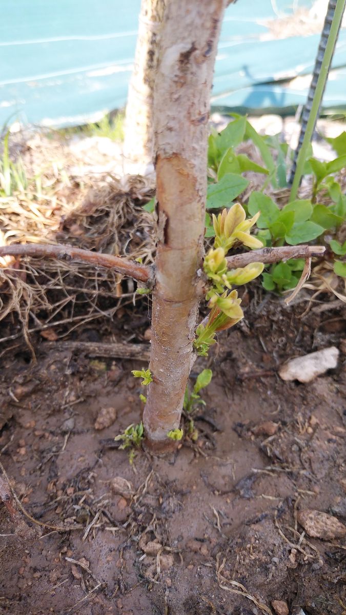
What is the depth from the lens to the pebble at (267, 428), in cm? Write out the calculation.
Edges: (251, 428), (278, 428)
Actual span parallel to the image plane ≈ 2.9 cm
Apparent span = 278 − 251 = 27 px
Focal length ≈ 410 px
Distance from the camera = focal length × actual span / apparent span = 410 × 2.9 / 27 = 44.0 cm
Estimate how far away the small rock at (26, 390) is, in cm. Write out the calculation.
Edges: (14, 399), (40, 383)
Actual span parallel to the image plane ≈ 3.3 cm
Apparent span = √((40 − 14)² + (399 − 383)²) = 31 px
Distance from the camera = focal length × actual span / apparent span = 410 × 3.3 / 31 = 43.6 cm
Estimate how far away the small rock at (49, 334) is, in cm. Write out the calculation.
Edges: (40, 335), (57, 335)
Actual span parallel to the image plane ≈ 2.0 cm
Apparent span = 57 − 40 = 17 px
Distance from the camera = focal length × actual span / apparent span = 410 × 2.0 / 17 = 48.2 cm
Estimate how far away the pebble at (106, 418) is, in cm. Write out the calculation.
Edges: (103, 408), (103, 429)
Actual span parallel to the image plane ≈ 2.3 cm
Apparent span = 429 − 408 = 21 px
Distance from the camera = focal length × actual span / apparent span = 410 × 2.3 / 21 = 44.9 cm
